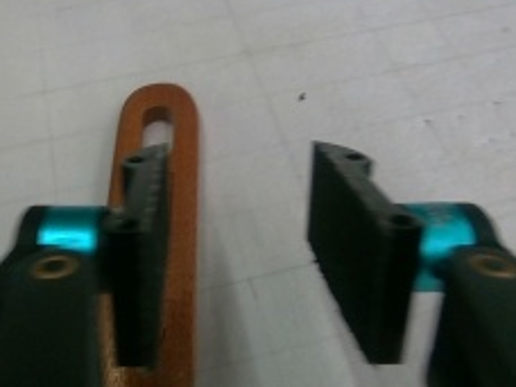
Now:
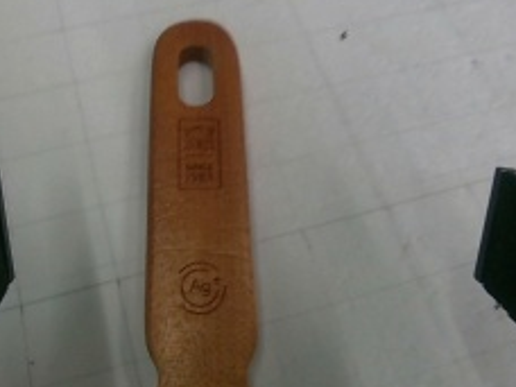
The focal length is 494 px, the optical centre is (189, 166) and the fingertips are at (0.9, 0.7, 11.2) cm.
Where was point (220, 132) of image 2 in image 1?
[174, 185]
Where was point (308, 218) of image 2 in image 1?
[257, 267]
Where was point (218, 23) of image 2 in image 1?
[182, 86]
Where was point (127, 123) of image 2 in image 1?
[94, 176]
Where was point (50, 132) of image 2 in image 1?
[24, 183]
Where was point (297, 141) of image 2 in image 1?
[251, 194]
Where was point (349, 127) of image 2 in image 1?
[302, 182]
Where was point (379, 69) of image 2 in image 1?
[334, 127]
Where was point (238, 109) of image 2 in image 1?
[193, 164]
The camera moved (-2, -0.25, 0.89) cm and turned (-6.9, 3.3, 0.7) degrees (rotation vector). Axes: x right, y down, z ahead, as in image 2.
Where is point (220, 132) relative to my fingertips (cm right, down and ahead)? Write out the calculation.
Match in image 1: (174, 185)
Lens distortion: small
With the camera's turn undone = (174, 185) rotated by (6.9, -3.3, -0.7) degrees = (145, 126)
Parallax in x = 145 - 220 = -75 px
Pixels from centre = 145 - 189 = -44 px
Depth = (focal length * move right - pixels from centre * move ahead) / parallax = (494 * (-2) - (-44) * 0.89) / (-75) = (-988 - (-39.16)) / (-75) = -948.84 / (-75) = 12.7 cm
Right of the camera = (x - centre x) * depth / focal length = (220 - 189) * 12.7 / 494 = 0.8 cm
Down from the camera = (y - centre y) * depth / focal length = (132 - 166) * 12.7 / 494 = -0.9 cm
Offset = (right, down, depth) - fingertips = (0.8, -0.9, 12.7) - (0.9, 0.7, 11.2) = (-0.1, -1.6, 1.5) cm
Would the fingertips close on that exact spot? no
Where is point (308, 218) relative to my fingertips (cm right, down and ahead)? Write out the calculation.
Match in image 1: (257, 267)
Lens distortion: small
With the camera's turn undone = (257, 267) rotated by (6.9, -3.3, -0.7) degrees = (228, 205)
Parallax in x = 228 - 308 = -80 px
Pixels from centre = 228 - 189 = 39 px
Depth = (focal length * move right - pixels from centre * move ahead) / parallax = (494 * (-2) - 39 * 0.89) / (-80) = (-988 - 34.71) / (-80) = -1022.71 / (-80) = 12.8 cm
Right of the camera = (x - centre x) * depth / focal length = (308 - 189) * 12.8 / 494 = 3.1 cm
Down from the camera = (y - centre y) * depth / focal length = (218 - 166) * 12.8 / 494 = 1.3 cm
Offset = (right, down, depth) - fingertips = (3.1, 1.3, 12.8) - (0.9, 0.7, 11.2) = (2.2, 0.6, 1.6) cm
Would the fingertips close on that exact spot? maybe
